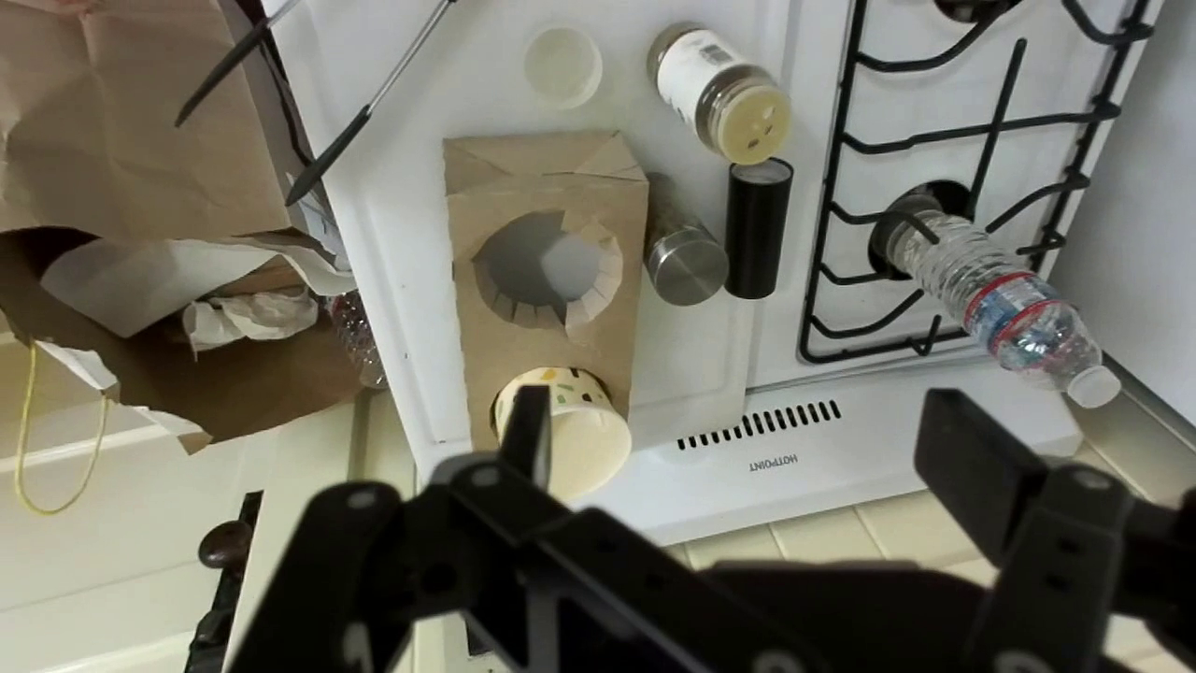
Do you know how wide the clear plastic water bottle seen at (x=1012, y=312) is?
6.3 cm
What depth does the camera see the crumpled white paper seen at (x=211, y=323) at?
64.5 cm
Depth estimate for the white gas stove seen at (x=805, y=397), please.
66.1 cm
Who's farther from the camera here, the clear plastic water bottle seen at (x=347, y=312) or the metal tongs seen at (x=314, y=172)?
the clear plastic water bottle
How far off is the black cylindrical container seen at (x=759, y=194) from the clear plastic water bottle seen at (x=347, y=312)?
46.7 cm
